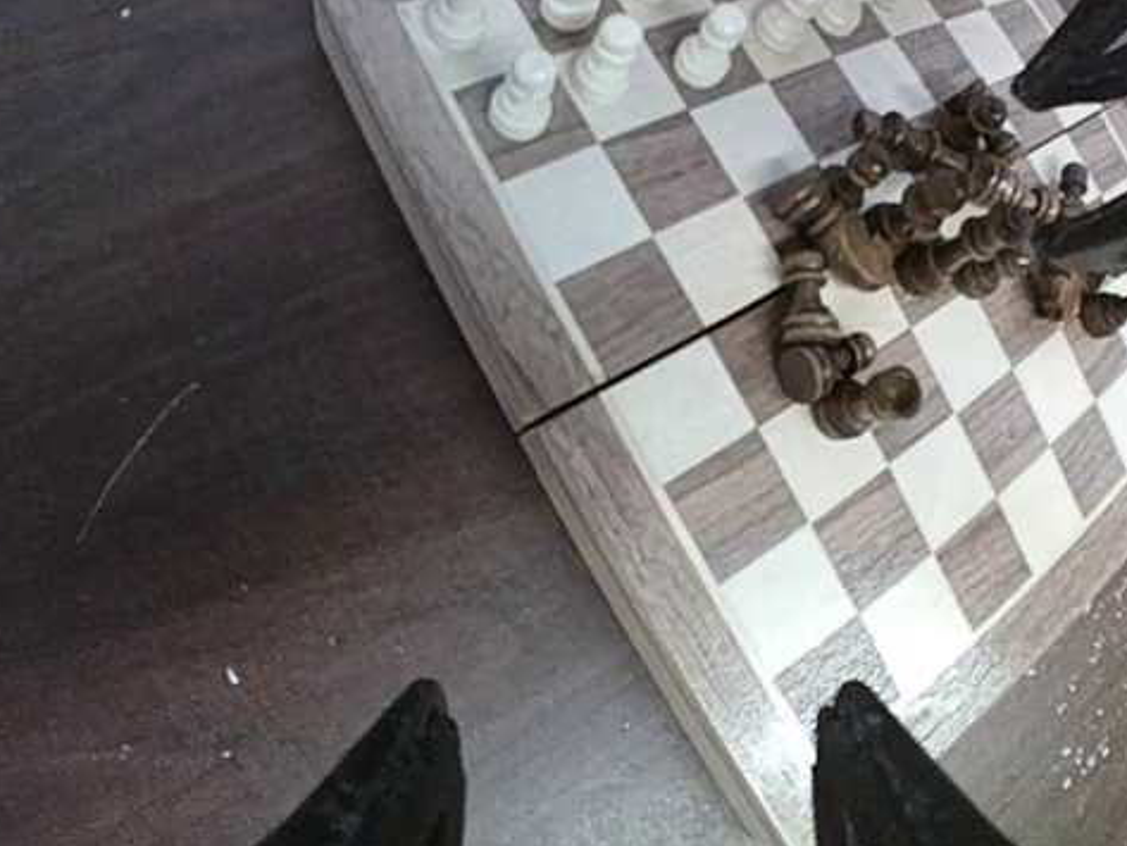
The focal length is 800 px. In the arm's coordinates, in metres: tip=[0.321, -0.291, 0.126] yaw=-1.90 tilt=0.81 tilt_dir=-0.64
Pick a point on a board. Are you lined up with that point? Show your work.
Board: at (777, 563)
Spot straight below the gripper: (507, 644)
Offset right in the picture ≈ 0.066 m
Offset up in the picture ≈ 0.023 m
Picture right, in the arm's axes = (cos(yaw), sin(yaw)) = (cos(-1.90), sin(-1.90)) = (-0.323, -0.946)
Picture up, in the arm's axes = (-sin(yaw), cos(yaw)) = (0.946, -0.323)
Move = offset right · picture right + offset up · picture up = 0.066 · (-0.323, -0.946) + 0.023 · (0.946, -0.323) = (0.000, -0.070) m
New position = tip + move = (0.321, -0.291) + (0.000, -0.070) = (0.321, -0.361) m
Distance to move = √(0.000² + (-0.070)²) = 0.070 m
Lined up (within 0.02 m)? 0.070 ≥ 0.02, so no
